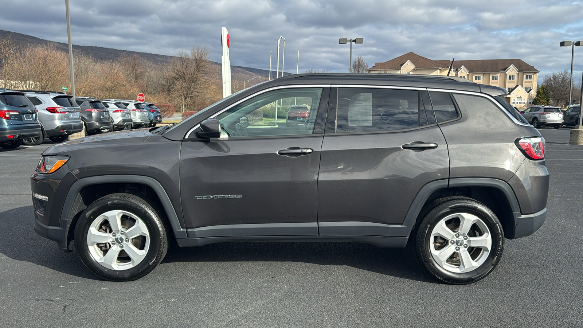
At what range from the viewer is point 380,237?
3.77 meters

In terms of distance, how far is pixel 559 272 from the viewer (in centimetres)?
402

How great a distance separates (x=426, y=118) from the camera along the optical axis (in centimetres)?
379

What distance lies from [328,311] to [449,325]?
869mm

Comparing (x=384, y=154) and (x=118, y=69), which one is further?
(x=118, y=69)

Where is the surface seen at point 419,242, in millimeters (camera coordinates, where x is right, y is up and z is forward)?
(1121, -684, 3766)

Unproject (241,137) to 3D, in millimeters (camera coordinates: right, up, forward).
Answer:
(-435, 226, 3738)

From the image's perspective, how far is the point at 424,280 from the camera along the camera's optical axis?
153 inches

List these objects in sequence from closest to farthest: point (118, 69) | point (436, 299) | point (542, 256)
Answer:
1. point (436, 299)
2. point (542, 256)
3. point (118, 69)

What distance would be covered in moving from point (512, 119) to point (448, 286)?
1566 millimetres

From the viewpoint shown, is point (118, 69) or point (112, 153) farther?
point (118, 69)

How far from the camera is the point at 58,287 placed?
369cm

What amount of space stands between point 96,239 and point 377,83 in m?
2.84

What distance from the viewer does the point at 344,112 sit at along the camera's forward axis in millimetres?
3781

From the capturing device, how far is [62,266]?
4156mm

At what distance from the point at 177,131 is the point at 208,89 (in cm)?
5299

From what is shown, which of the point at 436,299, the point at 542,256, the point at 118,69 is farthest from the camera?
the point at 118,69

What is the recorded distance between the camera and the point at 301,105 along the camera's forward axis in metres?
3.92

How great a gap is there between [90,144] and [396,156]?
2.67 m

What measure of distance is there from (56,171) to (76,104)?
47.3 feet

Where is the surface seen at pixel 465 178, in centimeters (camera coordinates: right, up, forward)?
(149, -12, 368)

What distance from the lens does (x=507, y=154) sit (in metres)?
3.67
